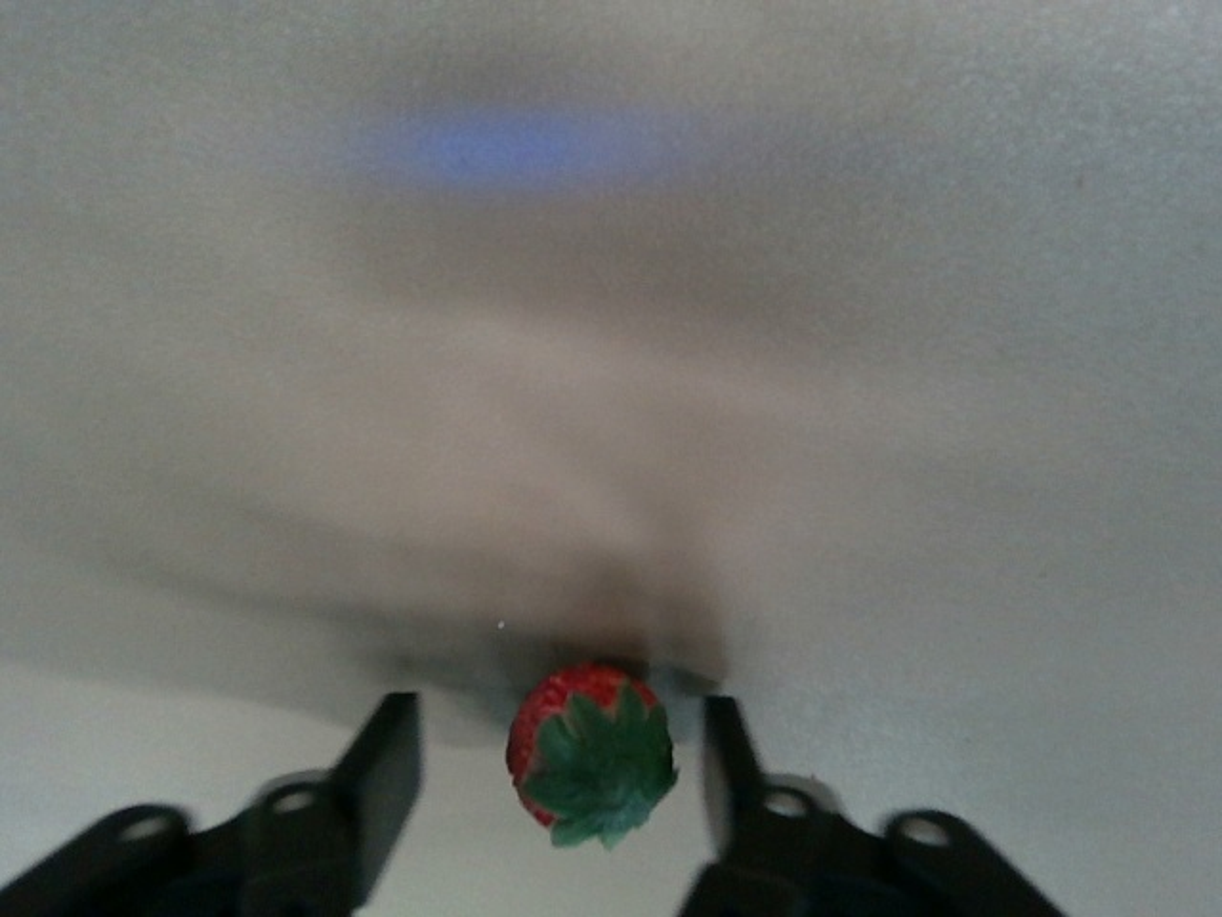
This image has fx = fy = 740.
The physical width of the strawberry at (587,755) comes out to 31 mm.
